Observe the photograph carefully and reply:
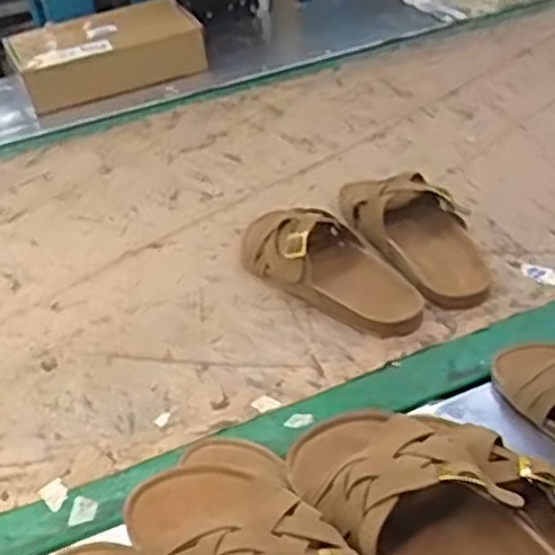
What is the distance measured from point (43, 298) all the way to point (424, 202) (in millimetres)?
436

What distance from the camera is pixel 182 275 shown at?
0.89 meters

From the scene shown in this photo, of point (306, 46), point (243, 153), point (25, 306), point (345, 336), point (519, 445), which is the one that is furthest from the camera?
point (306, 46)

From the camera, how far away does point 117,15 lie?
5.029 feet

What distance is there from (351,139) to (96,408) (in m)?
0.58

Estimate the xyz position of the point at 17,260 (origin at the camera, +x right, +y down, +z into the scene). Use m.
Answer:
(-0.313, -0.018, 0.967)

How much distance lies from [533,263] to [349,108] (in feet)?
1.53

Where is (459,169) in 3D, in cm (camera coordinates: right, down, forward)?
(22.8, -13.3, 101.5)

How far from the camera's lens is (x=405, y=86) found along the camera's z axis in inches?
49.44

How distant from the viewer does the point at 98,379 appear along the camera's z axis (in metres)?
0.76

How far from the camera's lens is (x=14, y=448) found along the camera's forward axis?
0.70m

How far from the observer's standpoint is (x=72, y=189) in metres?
1.10

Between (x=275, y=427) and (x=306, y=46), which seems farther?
(x=306, y=46)

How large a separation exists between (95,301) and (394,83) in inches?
24.76

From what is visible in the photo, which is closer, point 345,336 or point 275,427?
point 275,427

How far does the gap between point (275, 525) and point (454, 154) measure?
677 millimetres

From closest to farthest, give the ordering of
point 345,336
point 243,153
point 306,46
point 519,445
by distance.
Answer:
point 519,445 < point 345,336 < point 243,153 < point 306,46

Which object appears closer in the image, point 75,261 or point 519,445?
point 519,445

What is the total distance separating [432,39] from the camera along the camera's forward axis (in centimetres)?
141.4

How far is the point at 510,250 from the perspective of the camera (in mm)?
861

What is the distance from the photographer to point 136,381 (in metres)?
0.76

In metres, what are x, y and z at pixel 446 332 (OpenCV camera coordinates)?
(0.164, 0.054, 0.768)

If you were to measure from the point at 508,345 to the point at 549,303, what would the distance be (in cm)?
8.2
